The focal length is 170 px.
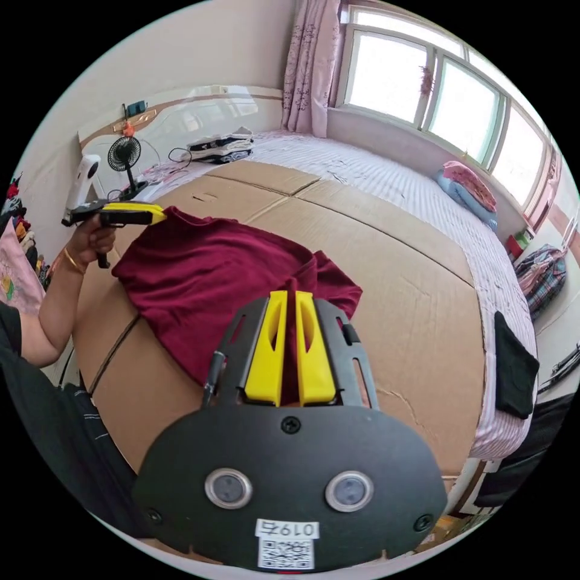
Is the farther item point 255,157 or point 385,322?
point 255,157

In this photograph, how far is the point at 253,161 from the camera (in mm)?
1057

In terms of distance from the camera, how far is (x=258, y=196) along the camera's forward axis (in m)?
0.71

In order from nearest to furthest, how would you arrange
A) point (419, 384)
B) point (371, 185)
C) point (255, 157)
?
1. point (419, 384)
2. point (371, 185)
3. point (255, 157)

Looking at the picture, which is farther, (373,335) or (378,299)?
(378,299)

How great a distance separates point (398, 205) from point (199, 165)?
1.58 metres

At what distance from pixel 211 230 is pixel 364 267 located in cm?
51.8

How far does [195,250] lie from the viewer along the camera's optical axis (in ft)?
1.51

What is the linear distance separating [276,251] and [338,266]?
7.36 inches

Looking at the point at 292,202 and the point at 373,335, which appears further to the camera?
the point at 292,202

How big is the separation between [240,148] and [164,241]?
49.75 inches

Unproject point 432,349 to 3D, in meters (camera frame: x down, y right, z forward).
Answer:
(0.148, 0.387, 0.346)

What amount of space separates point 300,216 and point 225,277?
0.40 meters

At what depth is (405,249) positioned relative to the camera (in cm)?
56.7

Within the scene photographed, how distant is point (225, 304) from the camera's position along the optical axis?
0.38m

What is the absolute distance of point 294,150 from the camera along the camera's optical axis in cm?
140.1

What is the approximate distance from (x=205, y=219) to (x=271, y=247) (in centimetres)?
30.0

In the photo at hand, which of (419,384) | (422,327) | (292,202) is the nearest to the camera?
(419,384)

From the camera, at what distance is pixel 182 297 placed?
38.1 cm

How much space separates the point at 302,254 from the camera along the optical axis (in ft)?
1.53

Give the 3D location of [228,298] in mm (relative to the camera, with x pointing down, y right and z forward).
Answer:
(10, -146, 384)

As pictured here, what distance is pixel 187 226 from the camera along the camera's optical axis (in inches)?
19.51

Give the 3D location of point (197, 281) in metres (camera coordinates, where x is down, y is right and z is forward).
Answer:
(-0.035, -0.245, 0.407)
